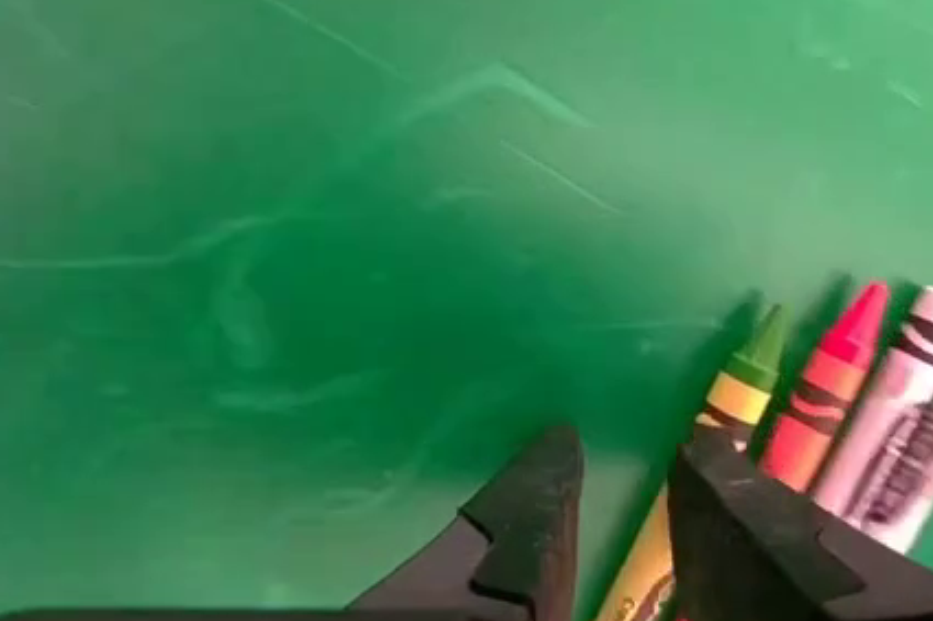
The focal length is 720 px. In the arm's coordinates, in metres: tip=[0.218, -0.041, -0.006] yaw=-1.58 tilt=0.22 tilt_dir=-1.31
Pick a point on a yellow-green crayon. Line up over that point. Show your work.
Yellow-green crayon: at (736, 393)
Spot straight below the gripper: (624, 445)
Gap right in the image ≈ 0.017 m
Gap up in the image ≈ 0.008 m
Image right, in the arm's axes = (cos(yaw), sin(yaw)) = (cos(-1.58), sin(-1.58)) = (-0.009, -1.000)
Image up, in the arm's axes = (-sin(yaw), cos(yaw)) = (1.000, -0.009)
Move = gap right × image right + gap up × image up = 0.017 × (-0.009, -1.000) + 0.008 × (1.000, -0.009) = (0.008, -0.017) m
Target = tip + move = (0.218, -0.041) + (0.008, -0.017) = (0.226, -0.058) m
Distance to move = √(0.008² + (-0.017)²) = 0.019 m
Lined up to begin with (within 0.02 m)? 0.019 < 0.02, so yes
